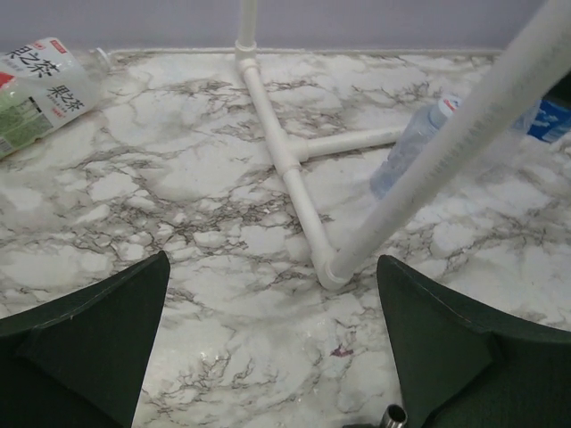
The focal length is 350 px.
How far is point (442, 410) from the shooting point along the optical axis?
0.285ft

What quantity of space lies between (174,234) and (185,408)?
19.7 centimetres

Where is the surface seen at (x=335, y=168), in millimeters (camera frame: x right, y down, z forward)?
(69, -74, 518)

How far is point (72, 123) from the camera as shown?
0.489 meters

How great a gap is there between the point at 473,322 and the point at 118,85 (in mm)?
590

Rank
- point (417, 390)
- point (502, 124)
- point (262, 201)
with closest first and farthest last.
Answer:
point (417, 390)
point (502, 124)
point (262, 201)

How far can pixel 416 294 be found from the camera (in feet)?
0.339

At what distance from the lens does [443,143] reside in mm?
190

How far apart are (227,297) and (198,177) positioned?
0.558ft

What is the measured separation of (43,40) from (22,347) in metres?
0.520

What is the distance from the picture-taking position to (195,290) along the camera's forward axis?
410mm

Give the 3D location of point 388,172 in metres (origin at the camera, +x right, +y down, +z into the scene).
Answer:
(0.130, -0.059, 0.453)

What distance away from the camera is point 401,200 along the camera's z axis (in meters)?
0.238

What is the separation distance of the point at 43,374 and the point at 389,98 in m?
0.622

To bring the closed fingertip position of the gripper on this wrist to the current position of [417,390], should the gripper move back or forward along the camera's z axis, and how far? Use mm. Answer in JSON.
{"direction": "back", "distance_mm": 45}

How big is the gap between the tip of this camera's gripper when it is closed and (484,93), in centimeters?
12.5

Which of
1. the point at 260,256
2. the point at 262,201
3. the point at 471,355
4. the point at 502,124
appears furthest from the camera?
the point at 262,201

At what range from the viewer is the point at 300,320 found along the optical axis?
0.412 metres

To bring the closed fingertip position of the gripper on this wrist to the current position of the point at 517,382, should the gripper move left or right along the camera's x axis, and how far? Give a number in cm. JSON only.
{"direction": "right", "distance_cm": 4.6}

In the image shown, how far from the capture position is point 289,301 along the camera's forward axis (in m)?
0.420

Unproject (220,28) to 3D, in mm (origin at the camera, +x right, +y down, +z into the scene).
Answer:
(-112, -316, 575)

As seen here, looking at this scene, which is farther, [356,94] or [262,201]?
[356,94]

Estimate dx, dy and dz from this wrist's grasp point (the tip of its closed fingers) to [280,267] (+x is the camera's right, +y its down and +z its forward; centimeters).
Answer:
(-0.3, 4.2, 28.9)

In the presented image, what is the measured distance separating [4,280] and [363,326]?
412 millimetres

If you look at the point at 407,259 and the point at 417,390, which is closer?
the point at 417,390

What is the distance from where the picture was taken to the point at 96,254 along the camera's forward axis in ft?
1.352
